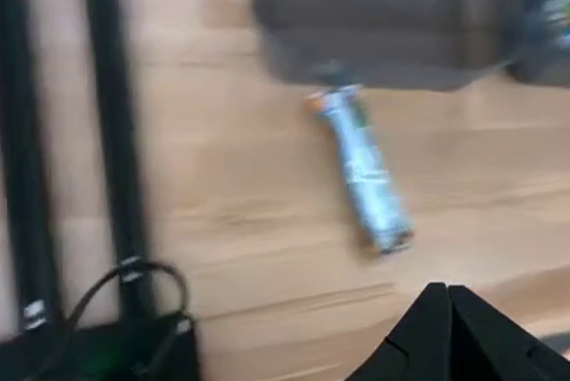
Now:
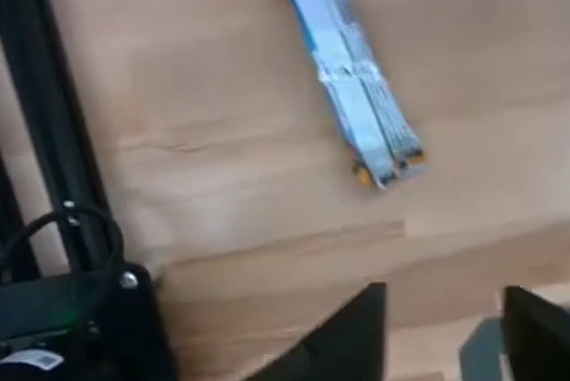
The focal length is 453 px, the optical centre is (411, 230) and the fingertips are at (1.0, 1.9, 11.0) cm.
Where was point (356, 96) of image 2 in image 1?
[374, 193]
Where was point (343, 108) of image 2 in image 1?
[366, 200]
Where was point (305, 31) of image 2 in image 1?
[342, 148]
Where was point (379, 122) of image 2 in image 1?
[387, 211]
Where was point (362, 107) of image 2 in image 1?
[378, 200]
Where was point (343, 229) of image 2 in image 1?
[352, 289]
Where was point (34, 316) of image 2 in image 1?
[89, 360]
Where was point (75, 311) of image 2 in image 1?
[124, 356]
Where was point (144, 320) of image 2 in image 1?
[188, 363]
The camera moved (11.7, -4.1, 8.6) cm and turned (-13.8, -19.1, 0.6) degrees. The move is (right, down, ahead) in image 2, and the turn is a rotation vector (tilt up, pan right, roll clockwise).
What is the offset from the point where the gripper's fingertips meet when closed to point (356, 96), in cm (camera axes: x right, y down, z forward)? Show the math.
Same point in image 1: (374, 193)
Lens distortion: small
With the camera's turn undone = (374, 193) rotated by (13.8, 19.1, -0.6) degrees = (529, 74)
Disparity in x = 529 - 356 = 173 px
Pixels from centre = 529 - 411 = 118 px
Depth = (focal length * move right - pixels from centre * move ahead) / disparity = (453 * 11.7 - 118 * 8.6) / 173 = (5300.1 - 1014.8) / 173 = 4285.3 / 173 = 24.8 cm
Right of the camera = (x - centre x) * depth / focal length = (356 - 411) * 24.8 / 453 = -3.0 cm
Down from the camera = (y - centre y) * depth / focal length = (96 - 230) * 24.8 / 453 = -7.3 cm
Offset = (right, down, depth) - fingertips = (-3.0, -7.3, 24.8) - (1.0, 1.9, 11.0) = (-4.0, -9.2, 13.8) cm
Would closing now pinch that exact spot? no
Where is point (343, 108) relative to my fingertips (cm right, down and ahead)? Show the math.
Same point in image 1: (366, 200)
Lens distortion: small
With the camera's turn undone = (366, 200) rotated by (13.8, 19.1, -0.6) degrees = (520, 83)
Disparity in x = 520 - 343 = 177 px
Pixels from centre = 520 - 411 = 109 px
Depth = (focal length * move right - pixels from centre * move ahead) / disparity = (453 * 11.7 - 109 * 8.6) / 177 = (5300.1 - 937.4) / 177 = 4362.7 / 177 = 24.6 cm
Right of the camera = (x - centre x) * depth / focal length = (343 - 411) * 24.6 / 453 = -3.7 cm
Down from the camera = (y - centre y) * depth / focal length = (108 - 230) * 24.6 / 453 = -6.6 cm
Offset = (right, down, depth) - fingertips = (-3.7, -6.6, 24.6) - (1.0, 1.9, 11.0) = (-4.7, -8.5, 13.6) cm
Would closing now pinch that exact spot? no
